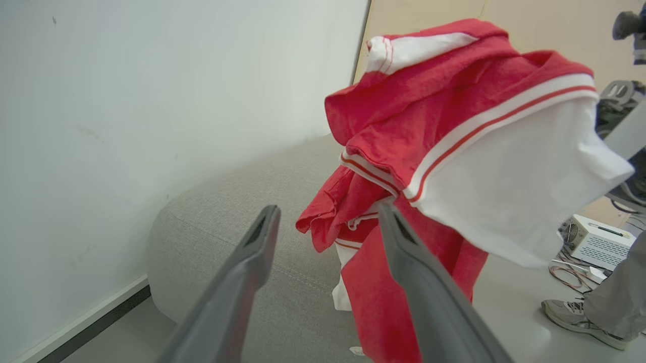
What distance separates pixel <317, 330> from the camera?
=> Approx. 13.4 inches.
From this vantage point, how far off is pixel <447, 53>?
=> Approx. 6.5 inches.
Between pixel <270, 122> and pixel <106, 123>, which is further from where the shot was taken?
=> Pixel <270, 122>.
